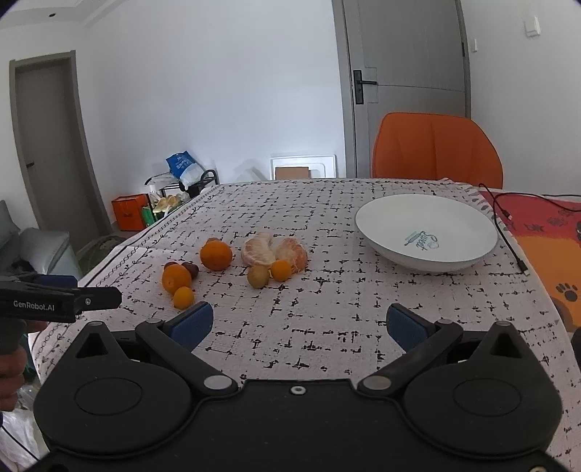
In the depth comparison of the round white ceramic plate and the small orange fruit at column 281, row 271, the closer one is the small orange fruit.
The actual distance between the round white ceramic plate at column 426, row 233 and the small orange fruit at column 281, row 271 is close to 22.3 centimeters.
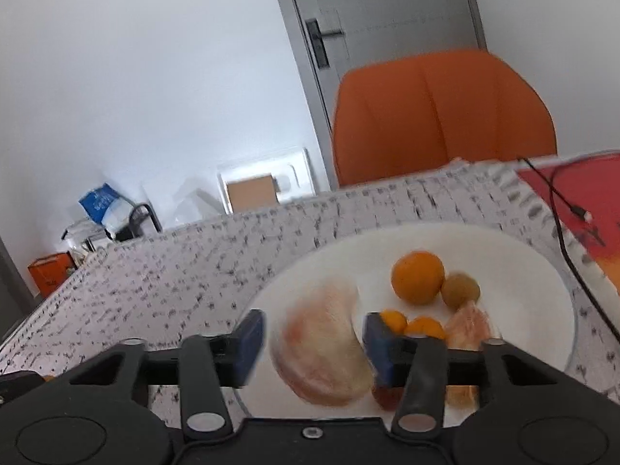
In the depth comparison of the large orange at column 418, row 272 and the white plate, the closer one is the white plate.
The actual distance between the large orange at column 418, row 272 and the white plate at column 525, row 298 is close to 7.5 centimeters.
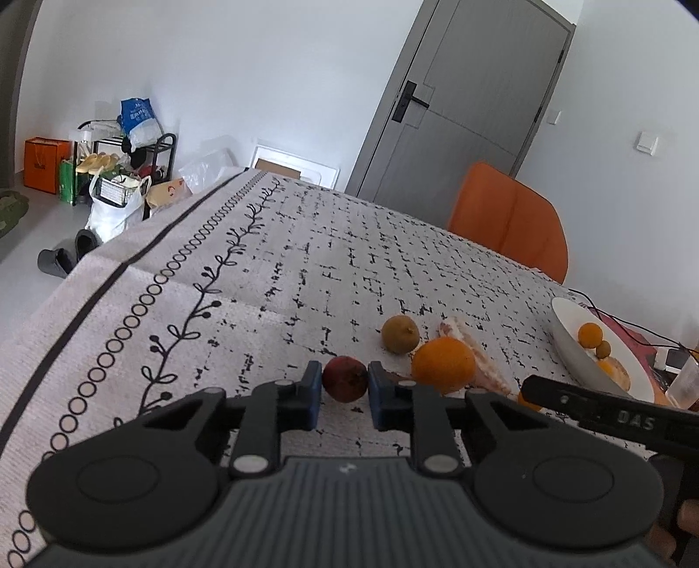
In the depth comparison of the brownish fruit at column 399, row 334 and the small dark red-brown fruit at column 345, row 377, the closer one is the small dark red-brown fruit.
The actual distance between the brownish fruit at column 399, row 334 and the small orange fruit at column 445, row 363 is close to 4.4 centimeters.
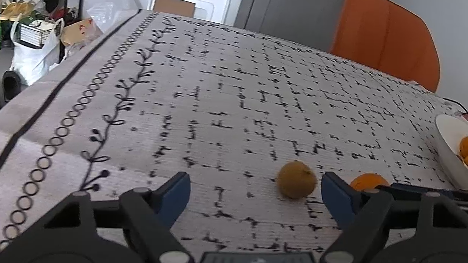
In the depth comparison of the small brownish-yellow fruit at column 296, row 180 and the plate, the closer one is the small brownish-yellow fruit.
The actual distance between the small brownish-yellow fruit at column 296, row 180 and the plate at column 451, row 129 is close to 32.3 centimeters.
